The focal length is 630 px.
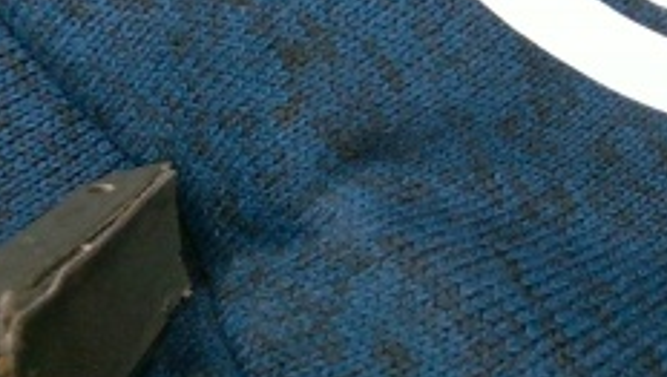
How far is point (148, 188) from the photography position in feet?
0.279

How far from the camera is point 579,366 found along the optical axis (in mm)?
82

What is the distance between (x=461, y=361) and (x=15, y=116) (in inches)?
2.86

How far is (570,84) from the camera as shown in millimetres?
92

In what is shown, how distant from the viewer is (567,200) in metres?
0.089

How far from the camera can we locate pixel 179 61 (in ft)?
0.317

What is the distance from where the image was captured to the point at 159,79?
9.7 cm

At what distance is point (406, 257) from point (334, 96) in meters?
0.026

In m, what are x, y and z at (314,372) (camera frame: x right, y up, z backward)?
(-0.002, -0.025, -0.087)

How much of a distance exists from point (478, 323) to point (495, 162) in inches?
0.95

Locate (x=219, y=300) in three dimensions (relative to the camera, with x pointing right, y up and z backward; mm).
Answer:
(-16, -16, -94)

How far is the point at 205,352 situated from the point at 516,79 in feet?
0.196

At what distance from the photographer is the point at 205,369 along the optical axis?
9.0 centimetres

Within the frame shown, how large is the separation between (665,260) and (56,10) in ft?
0.318

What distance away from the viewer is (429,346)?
3.32 inches

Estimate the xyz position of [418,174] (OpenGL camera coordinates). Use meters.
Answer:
(0.013, 0.002, -0.093)

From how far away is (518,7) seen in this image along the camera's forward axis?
0.093 m
